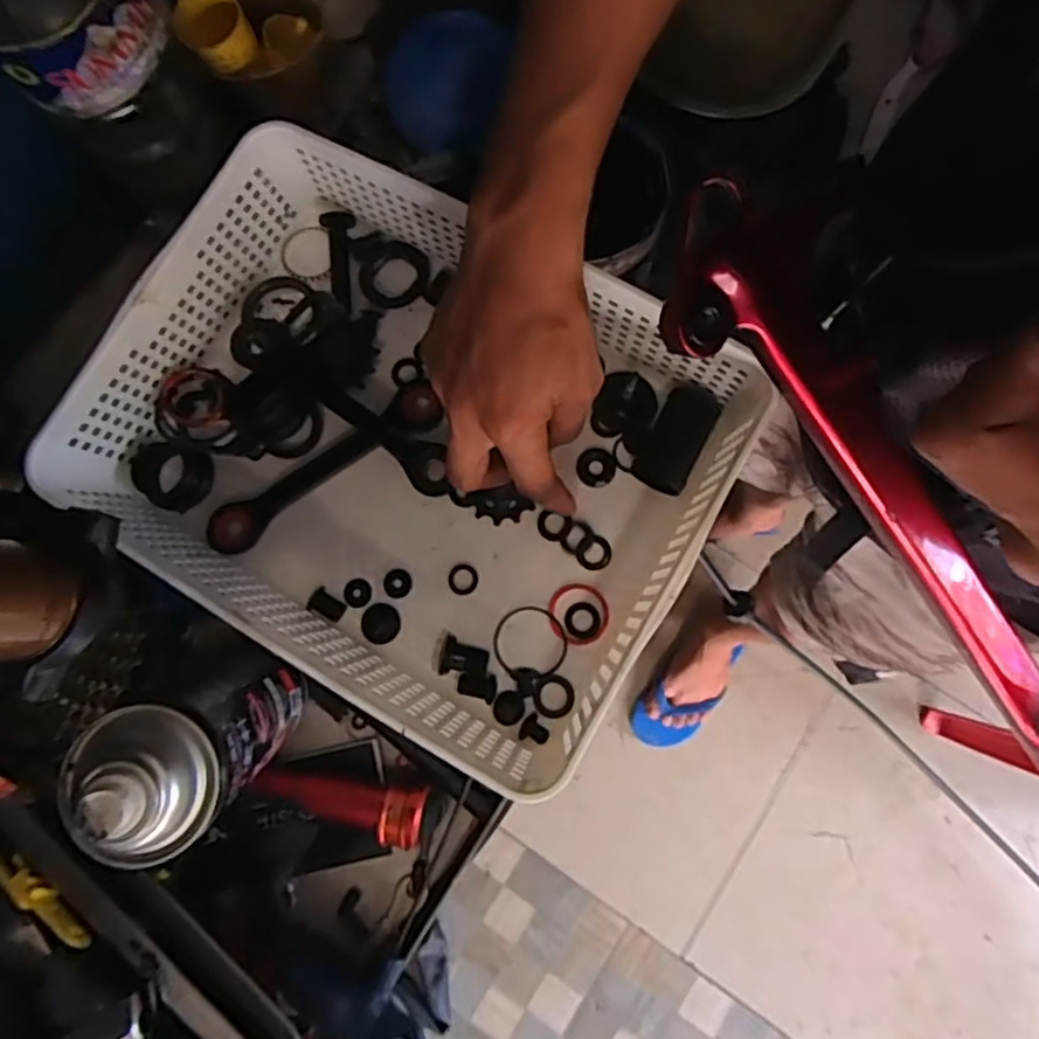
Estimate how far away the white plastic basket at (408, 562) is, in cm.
41.4
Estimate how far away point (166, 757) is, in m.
0.306
